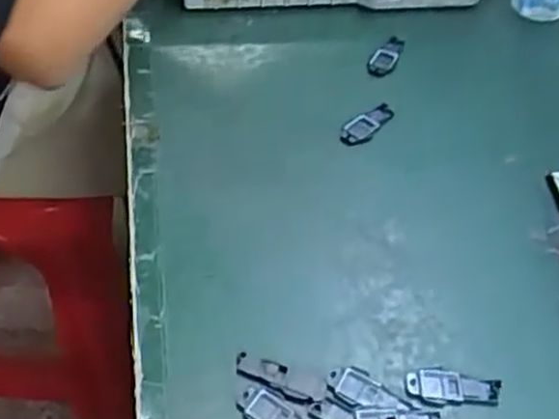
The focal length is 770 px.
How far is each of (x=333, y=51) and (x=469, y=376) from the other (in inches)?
9.12

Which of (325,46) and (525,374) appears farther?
(325,46)

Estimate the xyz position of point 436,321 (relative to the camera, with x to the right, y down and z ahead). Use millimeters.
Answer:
(73, 52, 370)

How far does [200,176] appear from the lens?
1.375 ft

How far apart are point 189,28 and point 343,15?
0.10 metres

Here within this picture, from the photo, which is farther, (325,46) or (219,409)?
(325,46)

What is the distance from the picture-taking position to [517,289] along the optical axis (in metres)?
0.38

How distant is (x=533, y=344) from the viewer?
364 millimetres

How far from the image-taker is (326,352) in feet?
1.16

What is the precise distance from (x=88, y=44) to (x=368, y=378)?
26.4 cm

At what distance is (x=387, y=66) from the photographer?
49.1 cm

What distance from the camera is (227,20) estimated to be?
50.9cm

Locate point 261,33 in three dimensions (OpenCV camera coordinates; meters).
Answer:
(-0.012, -0.117, 0.506)

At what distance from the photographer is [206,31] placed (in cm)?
50.2

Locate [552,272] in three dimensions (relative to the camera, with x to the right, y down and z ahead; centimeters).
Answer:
(13.2, 3.0, 38.9)

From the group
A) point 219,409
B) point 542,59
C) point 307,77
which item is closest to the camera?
point 219,409

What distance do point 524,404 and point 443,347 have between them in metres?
0.04

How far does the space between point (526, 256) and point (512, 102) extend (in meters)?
0.13

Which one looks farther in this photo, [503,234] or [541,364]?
[503,234]

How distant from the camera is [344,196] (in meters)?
0.42

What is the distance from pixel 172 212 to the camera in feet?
1.31

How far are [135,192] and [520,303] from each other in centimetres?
20.0

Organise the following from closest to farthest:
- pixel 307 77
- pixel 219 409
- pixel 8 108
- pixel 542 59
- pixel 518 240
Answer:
1. pixel 219 409
2. pixel 518 240
3. pixel 307 77
4. pixel 542 59
5. pixel 8 108
